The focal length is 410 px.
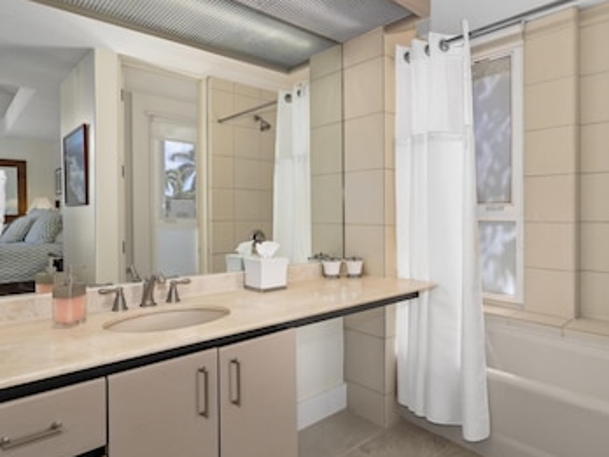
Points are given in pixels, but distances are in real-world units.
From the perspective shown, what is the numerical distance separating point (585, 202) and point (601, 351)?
84 cm

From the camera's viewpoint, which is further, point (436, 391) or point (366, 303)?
point (436, 391)

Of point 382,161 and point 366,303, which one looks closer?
point 366,303

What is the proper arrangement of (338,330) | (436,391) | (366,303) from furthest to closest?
(338,330)
(436,391)
(366,303)

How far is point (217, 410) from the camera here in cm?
124

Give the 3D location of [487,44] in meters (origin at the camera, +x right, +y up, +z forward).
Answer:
(1.21, 1.21, 2.66)

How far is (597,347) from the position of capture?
2.11 meters

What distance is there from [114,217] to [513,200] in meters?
2.31

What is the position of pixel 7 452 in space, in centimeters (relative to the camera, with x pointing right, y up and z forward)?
(-64, -49, 92)

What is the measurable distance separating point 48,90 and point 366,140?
1500 mm

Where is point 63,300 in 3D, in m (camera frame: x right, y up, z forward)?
(-0.76, -0.23, 1.34)

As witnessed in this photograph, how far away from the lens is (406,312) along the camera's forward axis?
228cm

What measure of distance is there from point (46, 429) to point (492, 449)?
6.14ft

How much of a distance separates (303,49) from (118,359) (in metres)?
1.84

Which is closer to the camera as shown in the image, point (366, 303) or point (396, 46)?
point (366, 303)

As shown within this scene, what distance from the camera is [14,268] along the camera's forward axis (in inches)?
56.4

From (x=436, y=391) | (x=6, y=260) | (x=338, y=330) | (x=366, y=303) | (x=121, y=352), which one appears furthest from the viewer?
(x=338, y=330)

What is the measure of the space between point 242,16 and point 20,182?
1179 millimetres

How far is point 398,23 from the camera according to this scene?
85.3 inches

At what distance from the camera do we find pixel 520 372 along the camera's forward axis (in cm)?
237

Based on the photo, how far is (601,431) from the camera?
1565 millimetres

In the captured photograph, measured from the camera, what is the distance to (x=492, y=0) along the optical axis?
2.21 metres

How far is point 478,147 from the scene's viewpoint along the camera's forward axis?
110 inches
